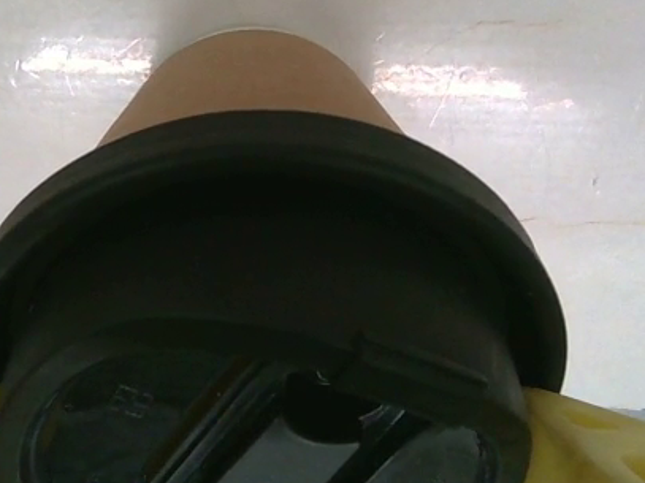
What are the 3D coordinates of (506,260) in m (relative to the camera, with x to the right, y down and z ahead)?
(0.024, 0.002, 0.087)

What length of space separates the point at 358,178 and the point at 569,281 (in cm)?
15.5

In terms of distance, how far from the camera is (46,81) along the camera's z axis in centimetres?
15.7

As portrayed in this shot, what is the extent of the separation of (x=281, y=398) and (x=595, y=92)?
13.2cm

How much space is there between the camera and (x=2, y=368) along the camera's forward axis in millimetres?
90

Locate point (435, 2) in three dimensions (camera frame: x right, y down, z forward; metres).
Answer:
(0.027, -0.058, 0.150)

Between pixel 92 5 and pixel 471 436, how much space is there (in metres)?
0.128

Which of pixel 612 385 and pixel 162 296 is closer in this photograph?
pixel 162 296

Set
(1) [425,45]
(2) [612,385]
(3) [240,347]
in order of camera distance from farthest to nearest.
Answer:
(2) [612,385] → (1) [425,45] → (3) [240,347]

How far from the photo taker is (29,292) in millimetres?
82

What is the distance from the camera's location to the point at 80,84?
158 millimetres

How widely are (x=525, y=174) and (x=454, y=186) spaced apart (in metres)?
0.113

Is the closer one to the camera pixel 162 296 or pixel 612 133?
pixel 162 296

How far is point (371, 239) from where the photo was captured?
0.077 m

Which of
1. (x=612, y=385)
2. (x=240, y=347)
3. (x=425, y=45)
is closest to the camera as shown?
(x=240, y=347)

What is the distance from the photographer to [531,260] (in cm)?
8.7

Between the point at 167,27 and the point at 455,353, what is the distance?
11.4 cm

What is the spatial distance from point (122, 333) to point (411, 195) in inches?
1.50

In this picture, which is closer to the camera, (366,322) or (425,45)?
(366,322)

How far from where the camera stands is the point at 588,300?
21.7 cm

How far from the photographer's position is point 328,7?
0.490 ft

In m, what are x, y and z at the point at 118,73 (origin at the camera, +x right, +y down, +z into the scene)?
(-0.054, -0.044, 0.157)

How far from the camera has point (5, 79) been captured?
0.156 meters
